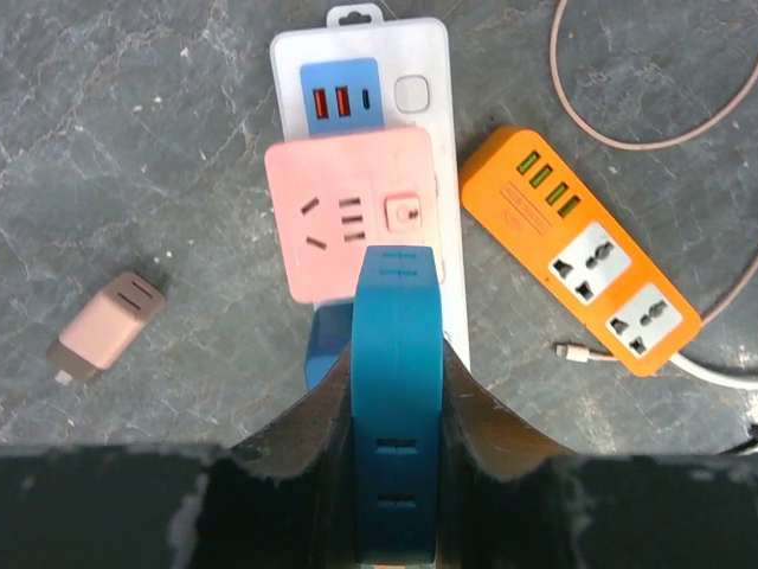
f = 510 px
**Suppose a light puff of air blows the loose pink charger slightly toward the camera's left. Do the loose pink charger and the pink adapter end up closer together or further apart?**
further apart

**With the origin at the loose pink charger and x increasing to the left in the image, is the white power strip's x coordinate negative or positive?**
negative

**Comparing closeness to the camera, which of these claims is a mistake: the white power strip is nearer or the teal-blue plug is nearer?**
the white power strip is nearer

